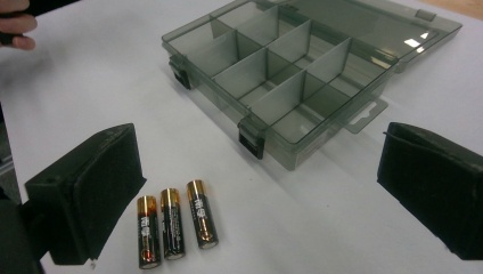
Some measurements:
The distance from the camera to the black-and-gold AA battery at x=206, y=236 is 169 millimeters.
To grasp the black-and-gold AA battery at x=206, y=236, the gripper must open about 13 millimeters.
Lengthwise, the black-and-gold AA battery at x=206, y=236 comes in at around 50 millimeters.
